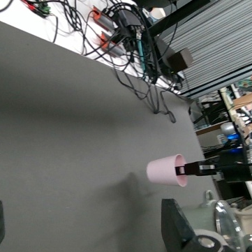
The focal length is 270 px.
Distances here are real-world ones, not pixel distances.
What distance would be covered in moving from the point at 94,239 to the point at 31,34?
0.448m

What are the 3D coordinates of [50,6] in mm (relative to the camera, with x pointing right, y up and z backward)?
(-200, 317, -687)

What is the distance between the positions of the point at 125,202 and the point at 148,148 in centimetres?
24.7

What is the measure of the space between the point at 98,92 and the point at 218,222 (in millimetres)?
456

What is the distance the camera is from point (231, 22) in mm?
2363

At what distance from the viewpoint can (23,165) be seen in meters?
0.441

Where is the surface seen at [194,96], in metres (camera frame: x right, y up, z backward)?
(0.339, 0.148, -1.386)

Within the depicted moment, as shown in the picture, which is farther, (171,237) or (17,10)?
(17,10)

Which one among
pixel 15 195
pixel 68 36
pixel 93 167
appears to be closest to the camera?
pixel 15 195

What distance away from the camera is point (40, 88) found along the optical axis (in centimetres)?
54.2

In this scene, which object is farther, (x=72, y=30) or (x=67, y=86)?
(x=72, y=30)

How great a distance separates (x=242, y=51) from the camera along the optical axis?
2.300 meters

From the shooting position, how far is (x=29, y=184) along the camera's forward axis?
0.439 metres

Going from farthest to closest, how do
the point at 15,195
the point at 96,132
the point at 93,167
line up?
the point at 96,132 → the point at 93,167 → the point at 15,195

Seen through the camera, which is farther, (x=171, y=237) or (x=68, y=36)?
(x=68, y=36)

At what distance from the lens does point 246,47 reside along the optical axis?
7.499 feet

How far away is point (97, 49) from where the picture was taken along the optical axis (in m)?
0.762

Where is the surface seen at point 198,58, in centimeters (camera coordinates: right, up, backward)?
(65.2, 61.6, -249.3)

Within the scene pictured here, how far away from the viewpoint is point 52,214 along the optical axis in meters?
0.459

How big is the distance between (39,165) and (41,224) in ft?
0.327

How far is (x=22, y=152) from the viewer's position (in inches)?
17.66

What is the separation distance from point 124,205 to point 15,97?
356 mm

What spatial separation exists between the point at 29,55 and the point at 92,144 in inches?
9.50
